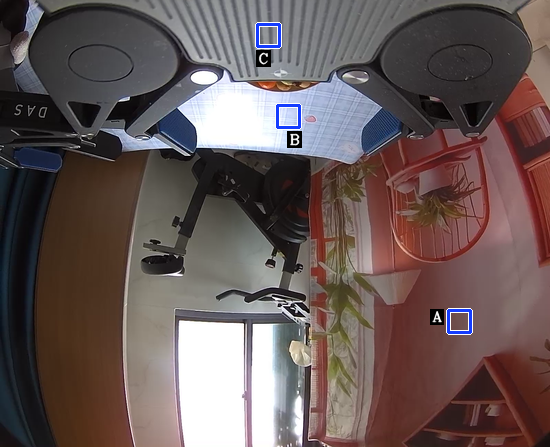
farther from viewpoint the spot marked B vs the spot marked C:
spot marked B
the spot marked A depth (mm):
604
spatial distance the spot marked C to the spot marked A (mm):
872
